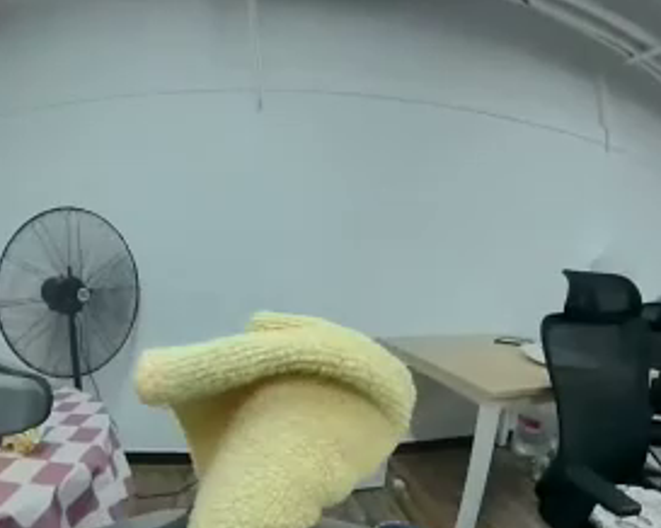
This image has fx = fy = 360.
Between the point at <240, 3> and the cloth @ <262, 483>, what's the distance? I need it in metres. Format: JSON
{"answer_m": 2.45}
For this photo, is the point at <444, 439> or the cloth @ <262, 483> closer to the camera? Format: JSON
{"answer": "cloth @ <262, 483>"}
How far is the point at <211, 233> from where the picture was taken? I need it in metres. Format: JSON
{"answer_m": 1.85}
What is the Euclidean distance between the point at <541, 136> and the point at <444, 439>? I need it in metres. Format: JSON
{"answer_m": 2.16}
Need depth of the point at <308, 32> from the camera. I need it in metres. Format: JSON
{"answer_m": 2.03}
Tell which is farther away: the point at <240, 3> or the point at <294, 483>. Format: JSON
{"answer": "point at <240, 3>"}
Could you estimate how far the point at <308, 180> is from the camera? I need it in metres. Format: JSON
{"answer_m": 2.01}
